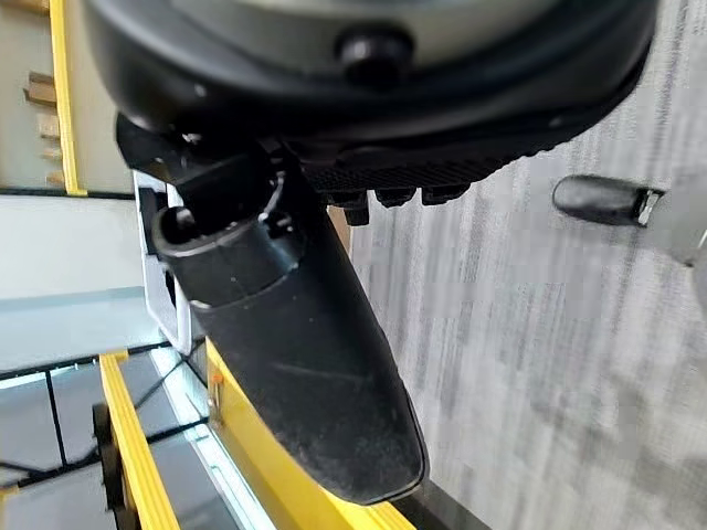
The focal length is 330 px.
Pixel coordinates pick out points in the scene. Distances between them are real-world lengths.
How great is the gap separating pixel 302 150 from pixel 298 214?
0.01 metres

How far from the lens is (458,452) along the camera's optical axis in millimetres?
796

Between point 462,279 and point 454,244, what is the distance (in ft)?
0.27

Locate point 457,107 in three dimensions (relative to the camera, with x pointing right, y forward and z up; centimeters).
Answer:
(1.8, 5.6, 2.8)

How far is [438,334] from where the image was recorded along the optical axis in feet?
2.65

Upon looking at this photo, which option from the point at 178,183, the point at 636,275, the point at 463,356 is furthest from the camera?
the point at 463,356

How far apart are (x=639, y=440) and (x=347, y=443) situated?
0.70m

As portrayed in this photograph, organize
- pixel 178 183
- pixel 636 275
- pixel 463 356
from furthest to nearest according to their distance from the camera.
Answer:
pixel 463 356, pixel 636 275, pixel 178 183

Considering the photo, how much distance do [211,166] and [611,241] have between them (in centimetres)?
65.6

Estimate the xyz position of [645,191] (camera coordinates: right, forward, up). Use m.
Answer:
(0.431, 0.484, 0.123)

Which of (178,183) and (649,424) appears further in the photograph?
(649,424)

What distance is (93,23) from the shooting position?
49mm

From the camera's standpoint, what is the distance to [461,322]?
0.76 metres

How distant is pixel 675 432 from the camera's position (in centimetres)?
50.6

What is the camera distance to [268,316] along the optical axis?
0.06 m

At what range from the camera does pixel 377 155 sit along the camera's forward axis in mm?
72

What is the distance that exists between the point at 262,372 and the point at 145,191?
2.966ft

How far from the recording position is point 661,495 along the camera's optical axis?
0.53m

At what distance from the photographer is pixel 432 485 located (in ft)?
2.84

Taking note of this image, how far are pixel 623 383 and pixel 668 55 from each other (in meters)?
0.50

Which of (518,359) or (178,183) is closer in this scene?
(178,183)

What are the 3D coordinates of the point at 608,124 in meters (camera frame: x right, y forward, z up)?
(0.406, 0.523, 0.239)
